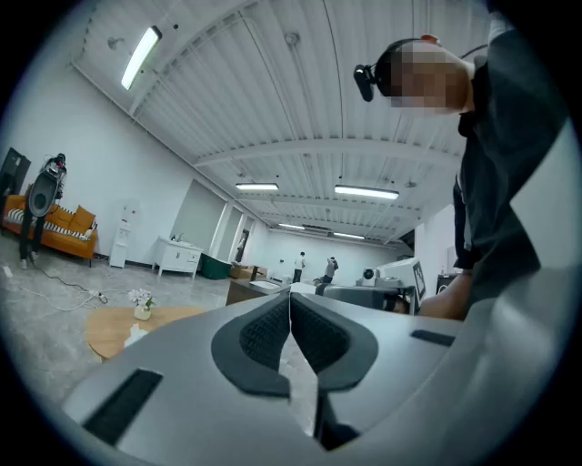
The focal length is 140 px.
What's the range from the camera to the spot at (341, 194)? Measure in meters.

3.23 meters

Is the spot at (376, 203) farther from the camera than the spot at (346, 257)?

No

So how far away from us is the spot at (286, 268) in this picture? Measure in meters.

5.26 meters

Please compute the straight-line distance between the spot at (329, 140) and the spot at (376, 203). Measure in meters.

2.25 meters

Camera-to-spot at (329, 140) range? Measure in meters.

1.79 meters

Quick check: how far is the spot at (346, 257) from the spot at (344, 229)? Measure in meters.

1.07 meters

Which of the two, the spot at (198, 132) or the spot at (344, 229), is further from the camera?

The spot at (344, 229)

